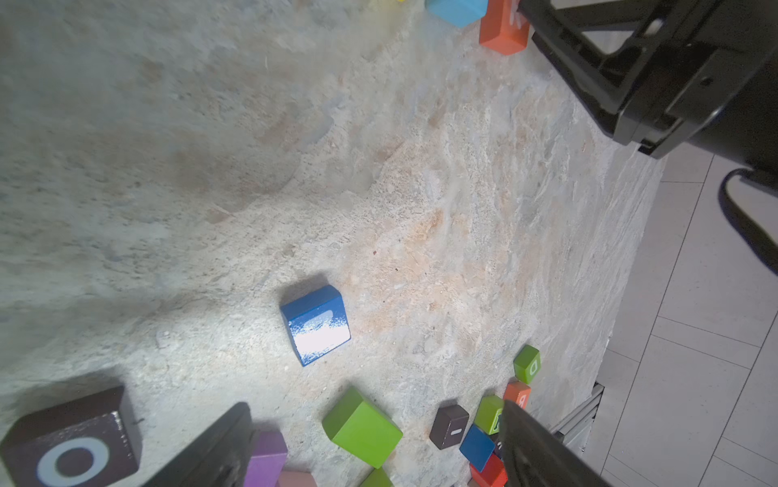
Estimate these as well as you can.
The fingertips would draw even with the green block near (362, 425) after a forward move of 5 cm.
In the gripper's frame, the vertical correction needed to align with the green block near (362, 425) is 8 cm down.
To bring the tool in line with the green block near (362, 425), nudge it left.
